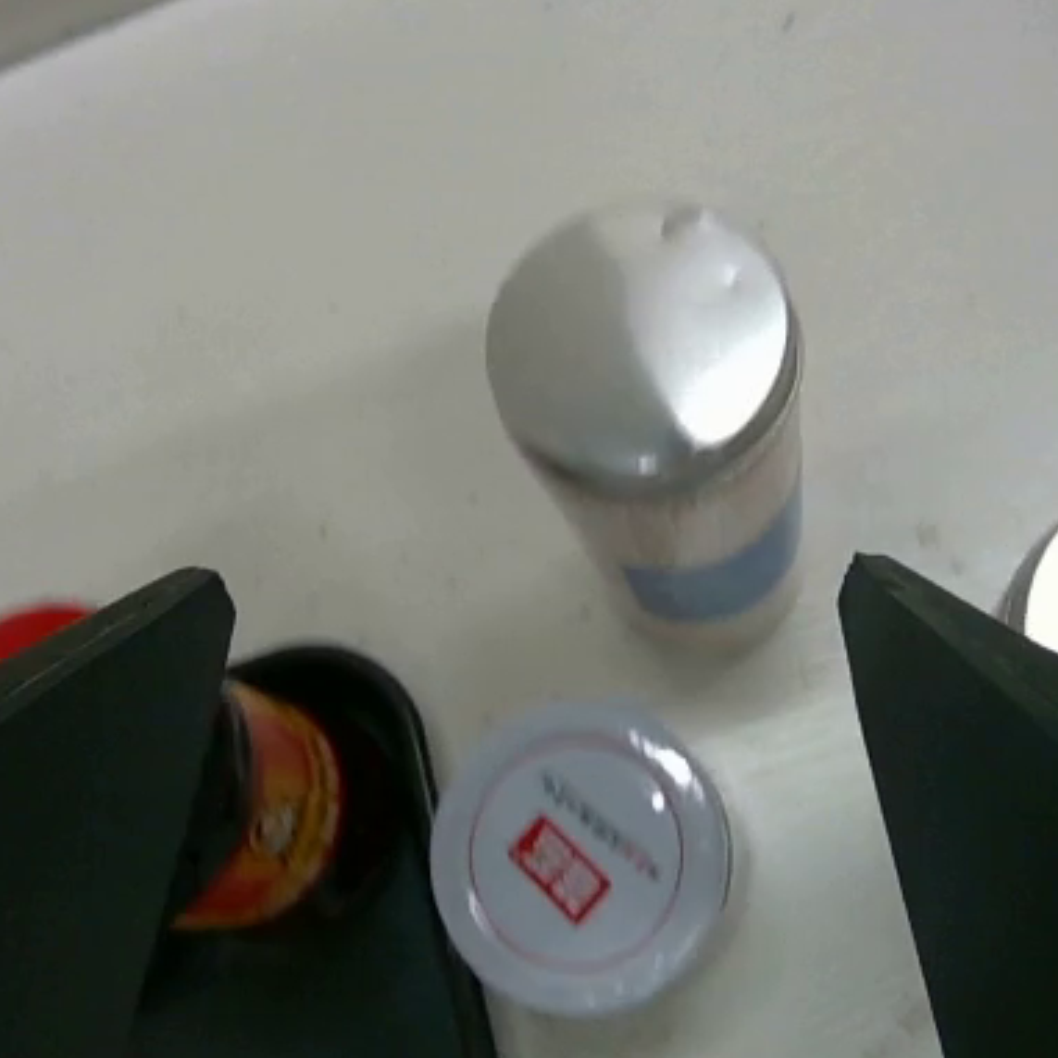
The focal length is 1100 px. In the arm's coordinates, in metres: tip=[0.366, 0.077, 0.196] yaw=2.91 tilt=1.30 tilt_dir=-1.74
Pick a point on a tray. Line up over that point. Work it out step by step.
Tray: at (356, 1006)
Going straight down, the gripper lands at: (640, 711)
Gap right in the picture: about -0.099 m
Gap up in the picture: about -0.061 m
Picture right, in the arm's axes = (cos(yaw), sin(yaw)) = (cos(2.91), sin(2.91)) = (-0.973, 0.230)
Picture up, in the arm's axes = (-sin(yaw), cos(yaw)) = (-0.230, -0.973)
Move = gap right * picture right + gap up * picture up = -0.099 * (-0.973, 0.230) + (-0.061) * (-0.230, -0.973) = (0.110, 0.037) m
New position = tip + move = (0.366, 0.077) + (0.110, 0.037) = (0.476, 0.114) m
Distance to move = sqrt(0.110^2 + 0.037^2) = 0.116 m
Lined up before the move (within 0.02 m)? 0.116 >= 0.02, so no
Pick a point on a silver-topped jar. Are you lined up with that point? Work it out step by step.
Silver-topped jar: at (640, 345)
Going straight down, the gripper lands at: (640, 711)
Gap right in the picture: about 0.011 m
Gap up in the picture: about 0.055 m
Picture right, in the arm's axes = (cos(yaw), sin(yaw)) = (cos(2.91), sin(2.91)) = (-0.973, 0.230)
Picture up, in the arm's axes = (-sin(yaw), cos(yaw)) = (-0.230, -0.973)
Move = gap right * picture right + gap up * picture up = 0.011 * (-0.973, 0.230) + 0.055 * (-0.230, -0.973) = (-0.023, -0.051) m
New position = tip + move = (0.366, 0.077) + (-0.023, -0.051) = (0.343, 0.026) m
Distance to move = sqrt((-0.023)^2 + (-0.051)^2) = 0.056 m
Lined up (within 0.02 m)? 0.056 >= 0.02, so no
